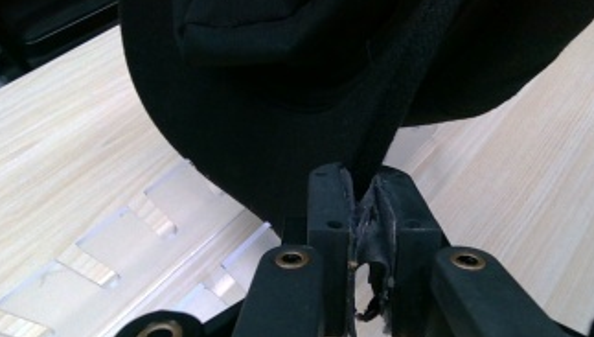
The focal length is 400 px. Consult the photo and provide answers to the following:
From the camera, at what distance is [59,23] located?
1.004 metres

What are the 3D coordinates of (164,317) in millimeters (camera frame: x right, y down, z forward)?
(-21, 23, 63)

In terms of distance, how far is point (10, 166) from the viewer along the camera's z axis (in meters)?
0.342

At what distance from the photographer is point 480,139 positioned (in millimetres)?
289

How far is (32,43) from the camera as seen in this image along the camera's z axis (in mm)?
986

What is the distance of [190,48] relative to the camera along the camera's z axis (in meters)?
0.175

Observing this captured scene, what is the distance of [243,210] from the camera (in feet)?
0.898

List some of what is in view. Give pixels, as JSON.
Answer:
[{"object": "black cap", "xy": [330, 76]}]

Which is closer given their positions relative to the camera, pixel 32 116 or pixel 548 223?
pixel 548 223

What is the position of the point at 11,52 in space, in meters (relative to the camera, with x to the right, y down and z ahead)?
(-0.700, -0.285, 1.033)

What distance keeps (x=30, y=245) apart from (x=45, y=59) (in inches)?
35.29

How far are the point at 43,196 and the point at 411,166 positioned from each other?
0.278 m

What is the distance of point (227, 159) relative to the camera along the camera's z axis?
7.81 inches

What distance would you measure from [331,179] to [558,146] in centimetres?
24.7

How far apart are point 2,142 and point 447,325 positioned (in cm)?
41.1

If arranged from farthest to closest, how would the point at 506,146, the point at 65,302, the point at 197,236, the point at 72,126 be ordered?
1. the point at 72,126
2. the point at 506,146
3. the point at 197,236
4. the point at 65,302

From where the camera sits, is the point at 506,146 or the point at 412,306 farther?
the point at 506,146

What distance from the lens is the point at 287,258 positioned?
0.076 meters
